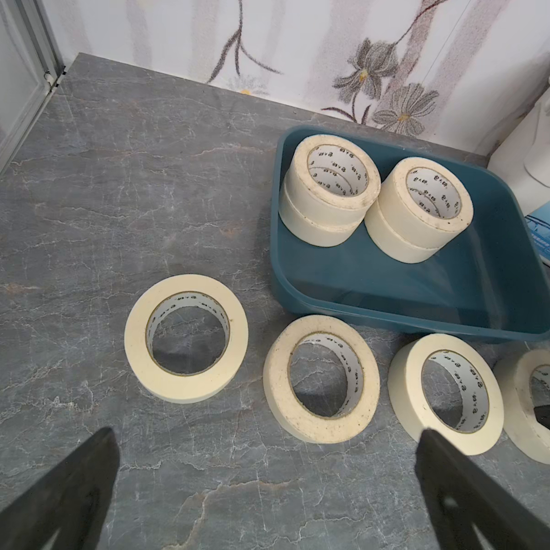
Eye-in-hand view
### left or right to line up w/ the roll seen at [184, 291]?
Left.

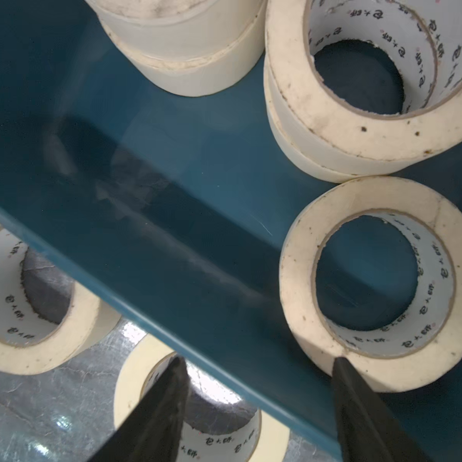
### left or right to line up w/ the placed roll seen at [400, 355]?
Right.

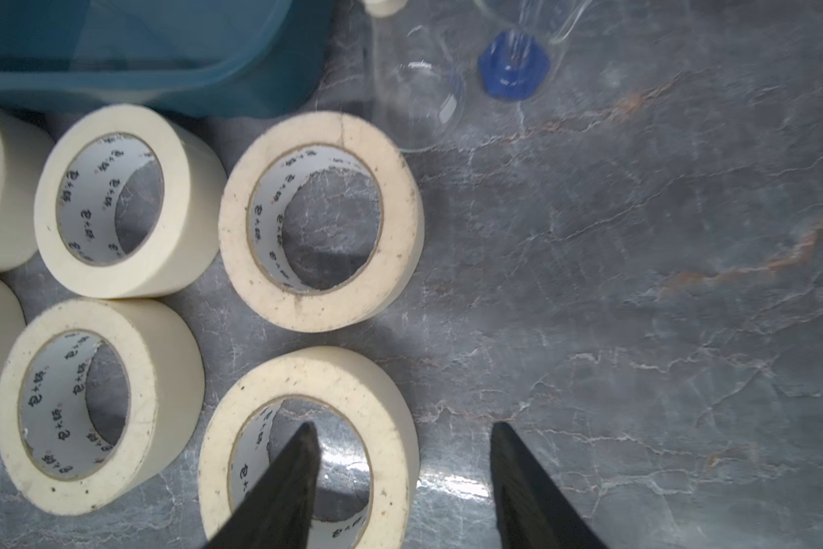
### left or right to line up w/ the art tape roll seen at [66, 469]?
Left.

